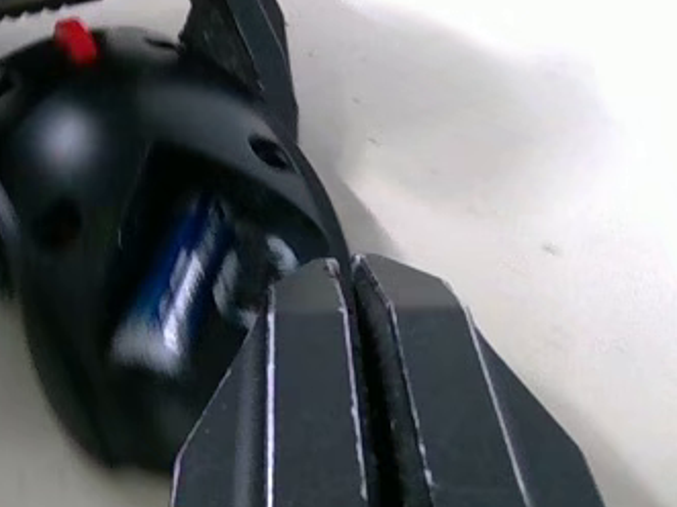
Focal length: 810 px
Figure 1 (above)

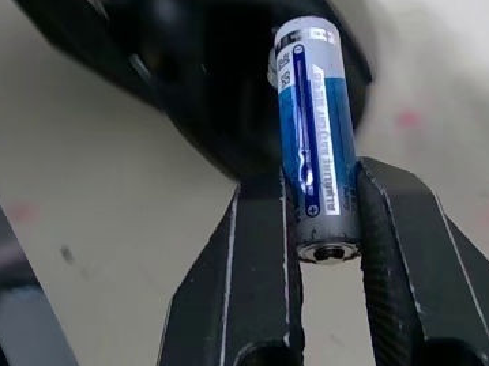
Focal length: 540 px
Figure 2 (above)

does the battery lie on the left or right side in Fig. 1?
left
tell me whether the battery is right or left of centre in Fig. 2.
right
